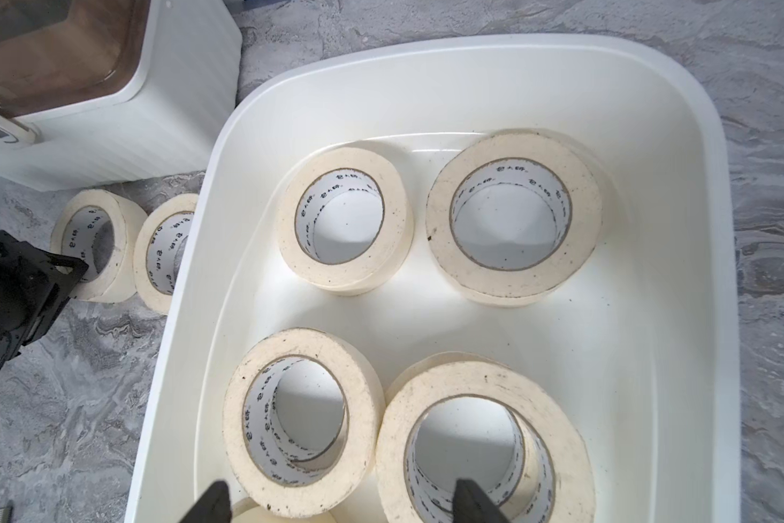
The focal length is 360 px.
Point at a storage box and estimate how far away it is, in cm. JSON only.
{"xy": [187, 317], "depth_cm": 28.7}
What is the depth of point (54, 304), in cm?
36.2
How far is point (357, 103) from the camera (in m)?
0.301
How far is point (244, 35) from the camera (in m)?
0.443
